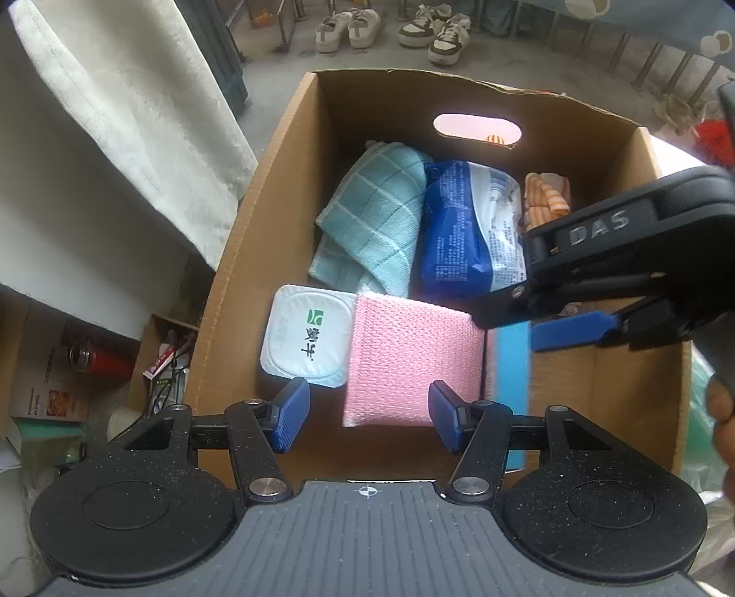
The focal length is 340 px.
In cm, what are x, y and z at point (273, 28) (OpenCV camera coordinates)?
(-36.9, -107.4, 98.8)

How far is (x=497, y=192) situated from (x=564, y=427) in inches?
8.14

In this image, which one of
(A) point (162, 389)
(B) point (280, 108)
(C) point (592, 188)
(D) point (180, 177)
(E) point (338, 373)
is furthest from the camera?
(B) point (280, 108)

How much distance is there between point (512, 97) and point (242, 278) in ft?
0.78

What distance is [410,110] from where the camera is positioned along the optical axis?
0.26 meters

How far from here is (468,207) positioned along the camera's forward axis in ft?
0.80

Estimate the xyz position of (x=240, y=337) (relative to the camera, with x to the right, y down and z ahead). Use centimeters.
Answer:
(-7.6, 2.0, 19.7)

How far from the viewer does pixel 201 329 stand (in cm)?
17.1

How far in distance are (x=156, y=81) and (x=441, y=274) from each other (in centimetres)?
54.5

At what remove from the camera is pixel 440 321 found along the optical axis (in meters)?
0.22

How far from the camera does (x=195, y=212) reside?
1.870 feet

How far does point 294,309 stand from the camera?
0.22 metres

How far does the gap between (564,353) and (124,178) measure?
54.2cm

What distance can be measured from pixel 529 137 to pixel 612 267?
0.22 metres

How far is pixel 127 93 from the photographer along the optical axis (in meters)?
0.34

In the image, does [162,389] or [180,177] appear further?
[162,389]

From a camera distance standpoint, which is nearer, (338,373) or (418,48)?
(338,373)

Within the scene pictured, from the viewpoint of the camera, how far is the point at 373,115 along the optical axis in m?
0.27

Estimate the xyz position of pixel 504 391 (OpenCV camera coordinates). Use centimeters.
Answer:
(7.8, 5.0, 18.0)

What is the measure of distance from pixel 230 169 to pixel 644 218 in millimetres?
775

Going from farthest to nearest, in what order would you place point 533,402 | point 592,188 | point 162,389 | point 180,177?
1. point 162,389
2. point 180,177
3. point 592,188
4. point 533,402

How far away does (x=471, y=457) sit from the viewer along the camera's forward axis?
0.07 meters

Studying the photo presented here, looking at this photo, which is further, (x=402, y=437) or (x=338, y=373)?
(x=402, y=437)
